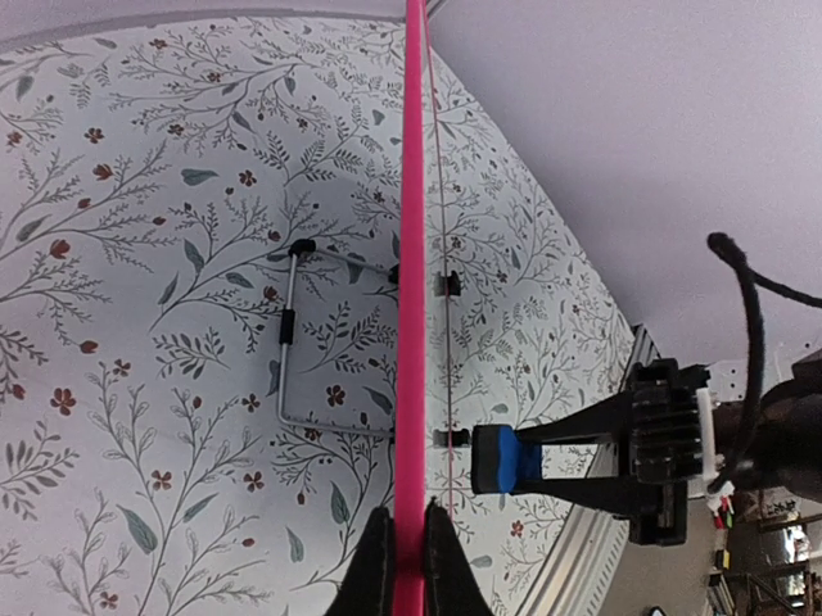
How far are you from the pink strip located at <409, 484>? Measure from the fingertips. I need it in mm.
Answer:
about 18 mm
